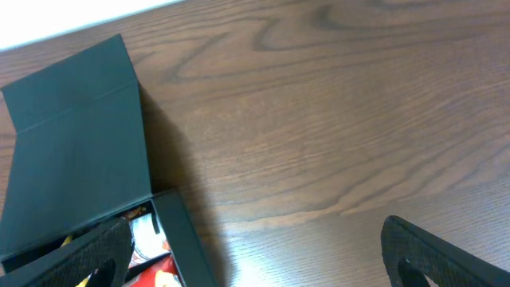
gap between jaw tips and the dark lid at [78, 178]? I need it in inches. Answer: Estimated at 12.6 in.
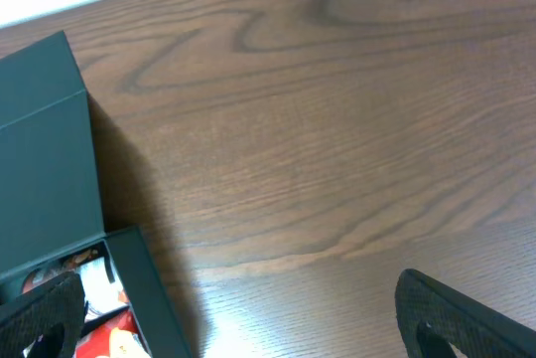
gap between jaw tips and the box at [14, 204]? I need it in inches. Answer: Estimated at 12.7 in.
